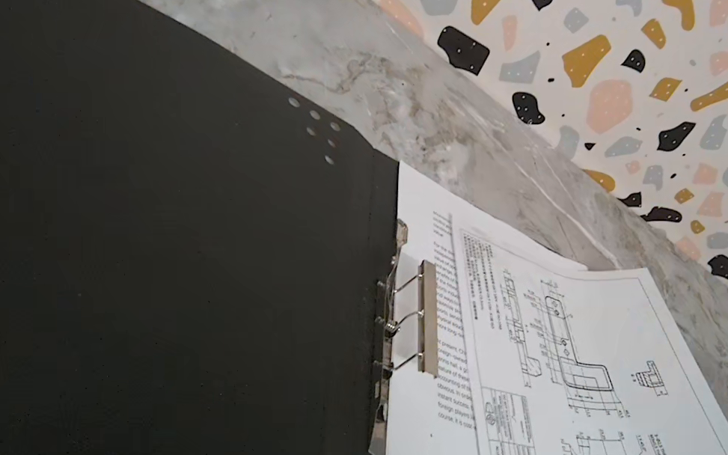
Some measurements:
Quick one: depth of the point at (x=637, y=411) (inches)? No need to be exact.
approximately 15 inches
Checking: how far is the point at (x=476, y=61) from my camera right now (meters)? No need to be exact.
approximately 0.55 meters
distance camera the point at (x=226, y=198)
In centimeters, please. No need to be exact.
approximately 27 centimeters
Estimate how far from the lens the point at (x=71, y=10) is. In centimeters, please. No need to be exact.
approximately 28 centimeters
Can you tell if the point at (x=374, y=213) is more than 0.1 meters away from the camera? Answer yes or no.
yes
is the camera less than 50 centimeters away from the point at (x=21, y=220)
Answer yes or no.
yes
